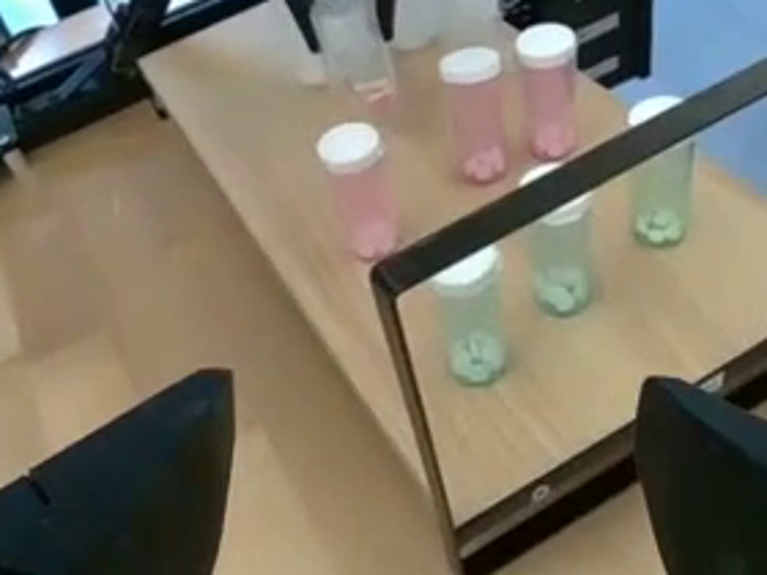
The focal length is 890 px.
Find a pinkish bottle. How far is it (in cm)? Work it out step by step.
Pixel: (549, 39)
Endpoints: (546, 26), (546, 157)
Size in pixels = 157 - 26 = 131 px
Real size ≈ 6.4 cm
Depth = focal length × real size / size in pixels = 890 × 6.4 / 131 = 43.5 cm
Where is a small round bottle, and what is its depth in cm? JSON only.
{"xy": [669, 217], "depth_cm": 37.7}
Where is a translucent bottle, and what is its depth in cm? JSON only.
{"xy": [469, 294], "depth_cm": 32.2}
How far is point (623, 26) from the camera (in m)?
0.789
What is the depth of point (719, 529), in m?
0.085
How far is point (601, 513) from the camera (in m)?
0.350
